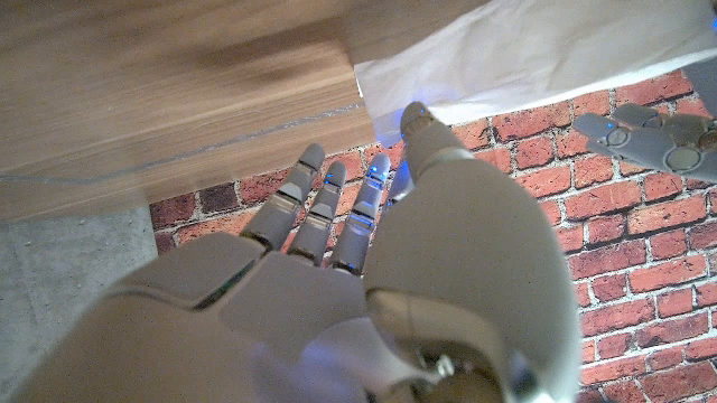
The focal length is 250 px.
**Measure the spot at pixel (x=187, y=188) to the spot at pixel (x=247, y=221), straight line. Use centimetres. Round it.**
Somewhere around 13cm.

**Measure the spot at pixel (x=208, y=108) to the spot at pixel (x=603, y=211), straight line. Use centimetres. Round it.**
Somewhere around 80cm.

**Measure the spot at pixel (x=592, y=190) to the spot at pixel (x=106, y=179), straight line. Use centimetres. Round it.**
Somewhere around 92cm.

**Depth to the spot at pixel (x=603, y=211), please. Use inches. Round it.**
23in, roughly.

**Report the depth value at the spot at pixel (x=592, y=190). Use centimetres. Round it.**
The spot at pixel (x=592, y=190) sits about 59cm away.

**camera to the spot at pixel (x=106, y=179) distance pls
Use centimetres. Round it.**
I'd say 33cm.

